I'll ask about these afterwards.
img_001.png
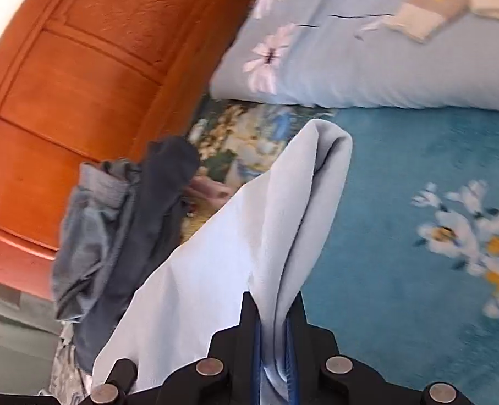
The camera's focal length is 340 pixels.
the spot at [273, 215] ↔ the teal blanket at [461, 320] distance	10.8 inches
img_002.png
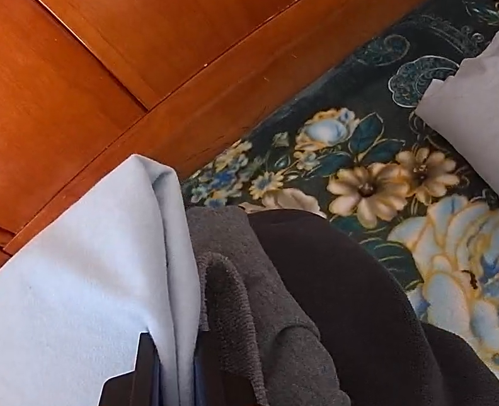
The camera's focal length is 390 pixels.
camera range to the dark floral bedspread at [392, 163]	16.9 inches
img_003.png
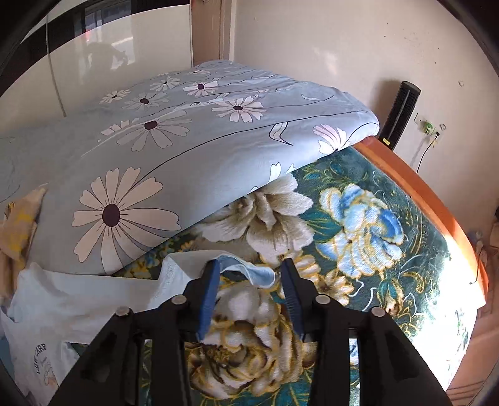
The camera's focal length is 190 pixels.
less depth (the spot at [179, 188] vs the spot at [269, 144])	the spot at [179, 188]
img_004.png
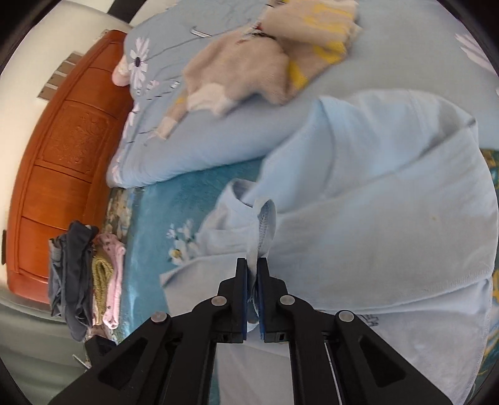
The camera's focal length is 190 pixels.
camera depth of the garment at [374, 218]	5.6 inches
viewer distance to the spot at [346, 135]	5.6 inches
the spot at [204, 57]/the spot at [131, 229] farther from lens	the spot at [131, 229]
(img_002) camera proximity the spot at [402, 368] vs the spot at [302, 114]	the spot at [402, 368]
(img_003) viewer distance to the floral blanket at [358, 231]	12.2 inches
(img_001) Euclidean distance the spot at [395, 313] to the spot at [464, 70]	11.3 inches
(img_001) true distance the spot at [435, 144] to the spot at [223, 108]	22.1 inches
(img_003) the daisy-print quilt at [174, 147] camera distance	13.7 inches
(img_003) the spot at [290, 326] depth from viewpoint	8.9 inches
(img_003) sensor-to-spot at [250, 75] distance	27.1 inches
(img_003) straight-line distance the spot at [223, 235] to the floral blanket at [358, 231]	9.5 inches
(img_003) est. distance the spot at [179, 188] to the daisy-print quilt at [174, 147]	4.8 inches
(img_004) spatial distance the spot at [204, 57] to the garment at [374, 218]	16.5 inches
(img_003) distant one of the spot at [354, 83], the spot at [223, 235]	the spot at [354, 83]
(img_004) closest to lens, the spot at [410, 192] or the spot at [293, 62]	the spot at [410, 192]
